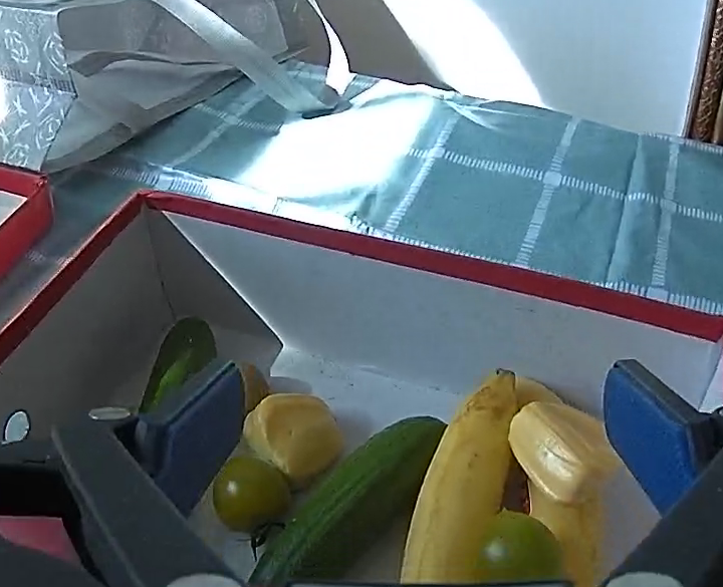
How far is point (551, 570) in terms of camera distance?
0.263 m

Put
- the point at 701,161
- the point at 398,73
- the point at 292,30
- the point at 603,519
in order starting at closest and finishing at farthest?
1. the point at 603,519
2. the point at 701,161
3. the point at 292,30
4. the point at 398,73

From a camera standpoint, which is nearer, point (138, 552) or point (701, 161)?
point (138, 552)

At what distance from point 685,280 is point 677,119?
333 mm

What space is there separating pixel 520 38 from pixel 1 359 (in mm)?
607

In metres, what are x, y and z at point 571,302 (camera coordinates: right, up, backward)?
(0.094, -0.005, -0.329)

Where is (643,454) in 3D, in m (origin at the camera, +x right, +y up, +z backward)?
(0.044, -0.026, -0.112)

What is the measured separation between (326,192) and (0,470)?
46.0 cm

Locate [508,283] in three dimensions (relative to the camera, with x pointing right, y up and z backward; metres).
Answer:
(0.067, 0.004, -0.338)

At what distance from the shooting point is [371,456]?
0.330 metres

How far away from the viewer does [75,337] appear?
1.189ft

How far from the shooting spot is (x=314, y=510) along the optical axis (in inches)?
12.21

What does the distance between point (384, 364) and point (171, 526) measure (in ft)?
1.096

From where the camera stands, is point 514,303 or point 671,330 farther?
point 514,303

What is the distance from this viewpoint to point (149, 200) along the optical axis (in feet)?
1.275

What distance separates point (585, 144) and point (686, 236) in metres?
0.127

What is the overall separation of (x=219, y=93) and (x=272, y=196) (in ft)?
0.558

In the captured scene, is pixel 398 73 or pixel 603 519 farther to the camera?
pixel 398 73

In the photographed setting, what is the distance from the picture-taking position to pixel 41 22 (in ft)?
1.580

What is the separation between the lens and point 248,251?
1.273ft

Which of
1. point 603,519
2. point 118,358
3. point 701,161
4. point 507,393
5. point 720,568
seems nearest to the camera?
point 720,568

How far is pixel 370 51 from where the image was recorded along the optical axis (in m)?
0.817

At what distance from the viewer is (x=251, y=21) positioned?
0.687 m
